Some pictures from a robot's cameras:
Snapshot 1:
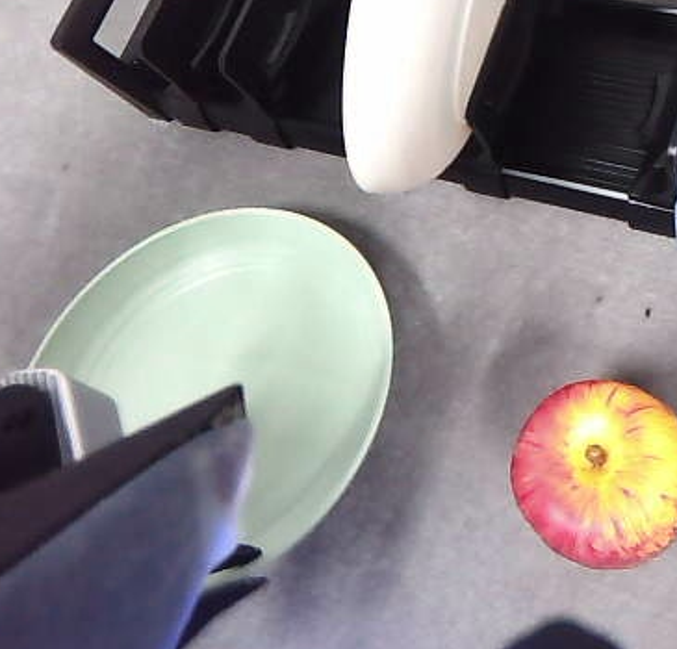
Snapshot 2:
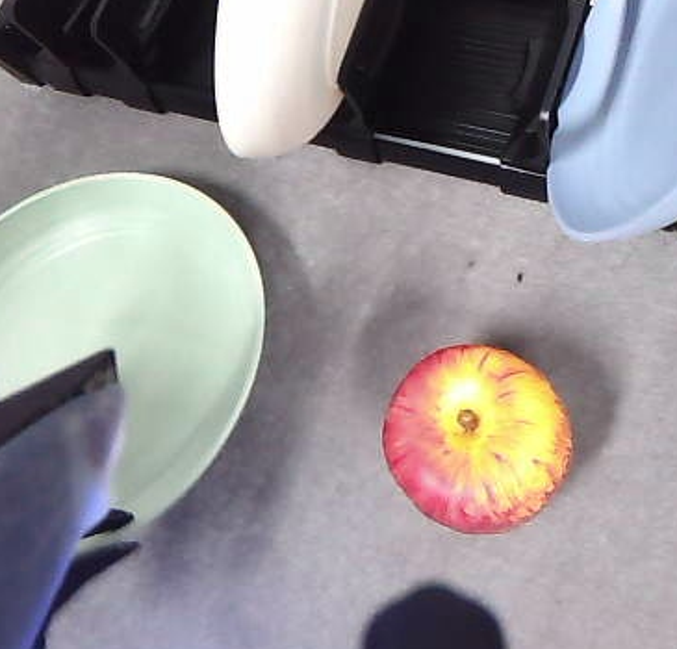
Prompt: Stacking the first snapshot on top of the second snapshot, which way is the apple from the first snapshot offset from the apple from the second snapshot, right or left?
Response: right

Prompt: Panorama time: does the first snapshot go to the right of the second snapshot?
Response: no

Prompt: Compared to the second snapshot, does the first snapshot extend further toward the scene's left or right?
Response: left

